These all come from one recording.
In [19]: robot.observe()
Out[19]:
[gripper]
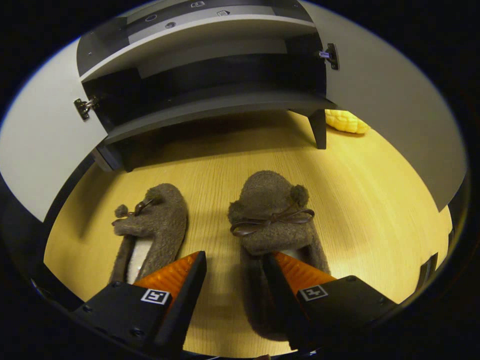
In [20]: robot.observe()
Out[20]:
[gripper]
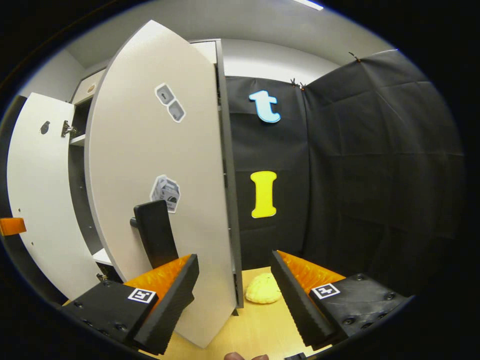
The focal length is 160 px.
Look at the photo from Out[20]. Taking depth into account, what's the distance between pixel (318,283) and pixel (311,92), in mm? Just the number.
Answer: 1278
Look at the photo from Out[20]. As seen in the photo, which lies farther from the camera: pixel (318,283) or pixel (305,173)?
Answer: pixel (305,173)
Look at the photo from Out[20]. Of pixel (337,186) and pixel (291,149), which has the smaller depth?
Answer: pixel (337,186)
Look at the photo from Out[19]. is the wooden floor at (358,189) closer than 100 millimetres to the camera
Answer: No.
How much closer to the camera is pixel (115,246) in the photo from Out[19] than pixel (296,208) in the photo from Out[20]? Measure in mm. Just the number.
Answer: 854
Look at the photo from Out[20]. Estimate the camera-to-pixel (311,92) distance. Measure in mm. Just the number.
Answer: 937
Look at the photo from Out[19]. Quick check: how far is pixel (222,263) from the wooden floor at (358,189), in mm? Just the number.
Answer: 252
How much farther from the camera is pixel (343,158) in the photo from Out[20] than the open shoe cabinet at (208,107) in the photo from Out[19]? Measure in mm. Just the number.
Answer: 529
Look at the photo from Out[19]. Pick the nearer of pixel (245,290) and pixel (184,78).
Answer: pixel (245,290)
